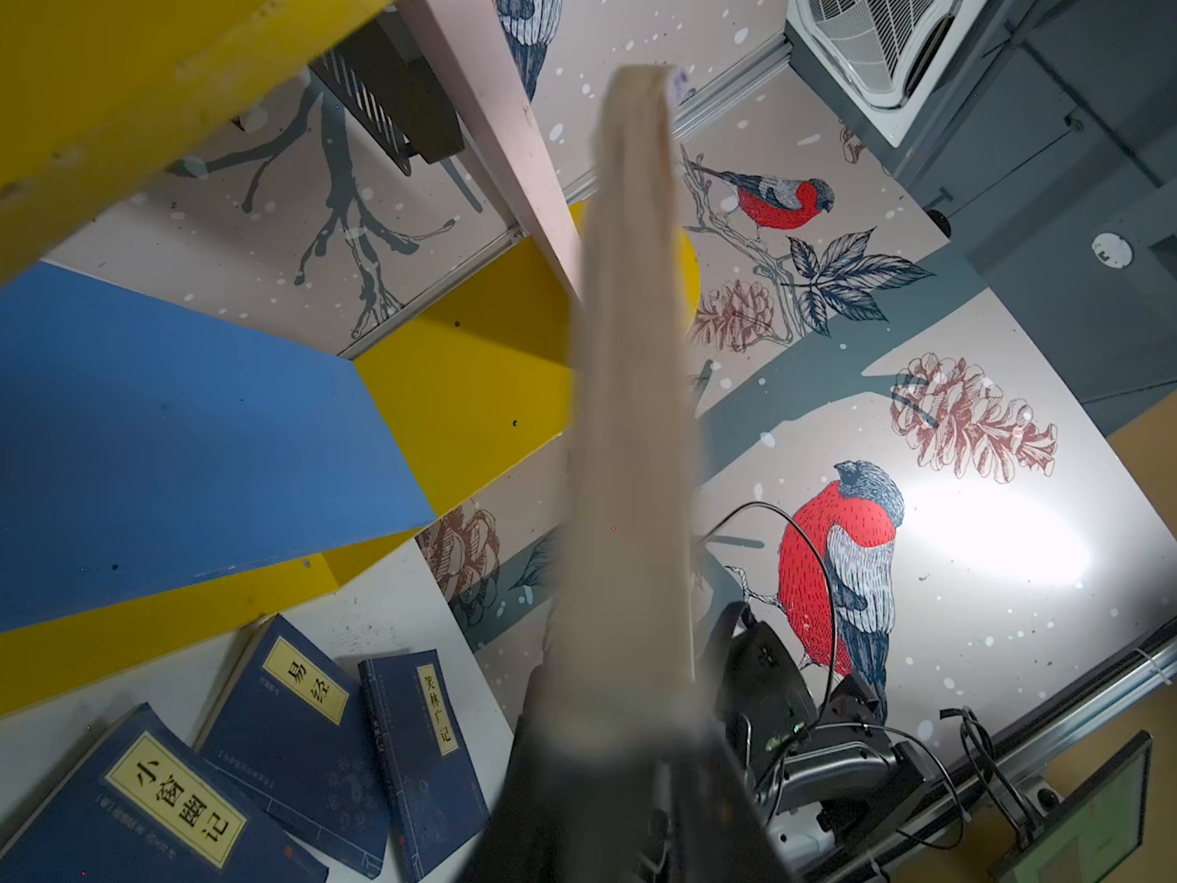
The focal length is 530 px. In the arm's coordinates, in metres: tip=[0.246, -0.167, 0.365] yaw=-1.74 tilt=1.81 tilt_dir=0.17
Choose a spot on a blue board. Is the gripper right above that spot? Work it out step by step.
Blue board: pixel (118, 447)
Spot straight below the gripper: below the picture
Error right in the picture ≈ -0.174 m
Error up in the picture ≈ 0.198 m
Picture right, in the arm's axes = (cos(yaw), sin(yaw)) = (cos(-1.74), sin(-1.74)) = (-0.168, -0.986)
Picture up, in the arm's axes = (-sin(yaw), cos(yaw)) = (0.986, -0.168)
Move = error right × picture right + error up × picture up = -0.174 × (-0.168, -0.986) + 0.198 × (0.986, -0.168) = (0.224, 0.138) m
Goal = tip + move = (0.246, -0.167) + (0.224, 0.138) = (0.470, -0.029) m
Distance to move = √(0.224² + 0.138²) = 0.263 m
Lined up (within 0.02 m)? 0.263 ≥ 0.02, so no
